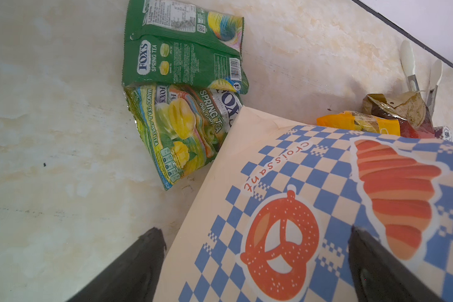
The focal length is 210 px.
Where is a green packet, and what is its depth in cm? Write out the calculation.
Location: (183, 42)
Edges: (124, 37), (241, 45)
Size in pixels = sqrt((241 - 124)^2 + (45 - 37)^2) = 117 px
Physical size ≈ 16.4 cm
Distance from the camera = focal length * physical size / size in pixels = 210 * 16.4 / 117 = 29.4 cm
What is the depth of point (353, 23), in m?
0.512
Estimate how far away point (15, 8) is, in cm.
24.5
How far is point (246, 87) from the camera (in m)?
0.323
